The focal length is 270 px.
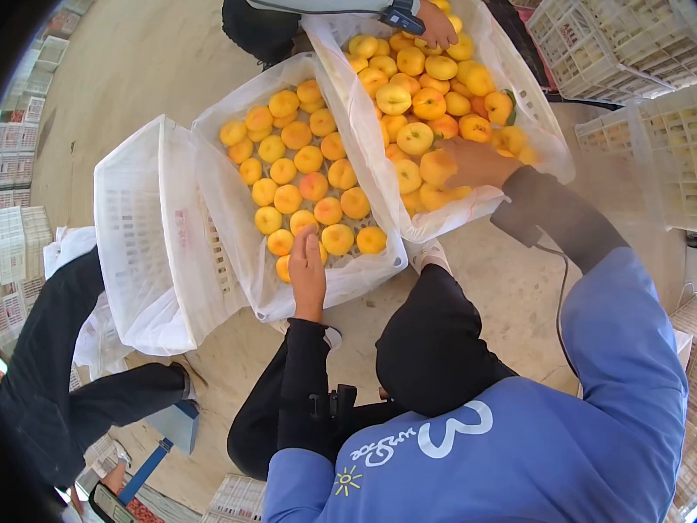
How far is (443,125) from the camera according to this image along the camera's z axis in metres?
0.498

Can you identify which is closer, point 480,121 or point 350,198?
point 480,121

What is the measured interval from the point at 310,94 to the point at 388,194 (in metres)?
0.373

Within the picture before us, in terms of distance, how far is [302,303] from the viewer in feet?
1.274

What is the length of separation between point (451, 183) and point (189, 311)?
0.556 metres

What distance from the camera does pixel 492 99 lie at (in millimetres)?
411

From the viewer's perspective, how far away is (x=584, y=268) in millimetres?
238

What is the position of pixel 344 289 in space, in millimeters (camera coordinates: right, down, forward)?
(-8, 56, 543)

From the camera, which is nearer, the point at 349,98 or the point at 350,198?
the point at 349,98

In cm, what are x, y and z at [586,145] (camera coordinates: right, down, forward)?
(72.0, -36.3, 51.7)

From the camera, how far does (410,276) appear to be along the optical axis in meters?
0.683

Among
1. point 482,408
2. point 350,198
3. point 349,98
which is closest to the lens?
point 482,408

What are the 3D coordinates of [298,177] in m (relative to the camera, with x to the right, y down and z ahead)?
(-0.129, -0.211, 0.647)

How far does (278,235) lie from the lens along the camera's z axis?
2.113 feet

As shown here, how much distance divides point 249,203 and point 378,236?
36.2 centimetres

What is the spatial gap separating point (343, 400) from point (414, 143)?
1.550ft

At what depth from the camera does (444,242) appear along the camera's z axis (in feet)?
2.202

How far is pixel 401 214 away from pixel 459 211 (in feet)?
0.287

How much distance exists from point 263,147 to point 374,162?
38.6 centimetres

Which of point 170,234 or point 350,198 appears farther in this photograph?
point 350,198

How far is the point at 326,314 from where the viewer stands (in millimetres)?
766

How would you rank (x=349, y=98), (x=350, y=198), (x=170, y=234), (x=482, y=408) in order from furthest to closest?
(x=350, y=198) → (x=170, y=234) → (x=349, y=98) → (x=482, y=408)

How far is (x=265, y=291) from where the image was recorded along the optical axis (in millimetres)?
597
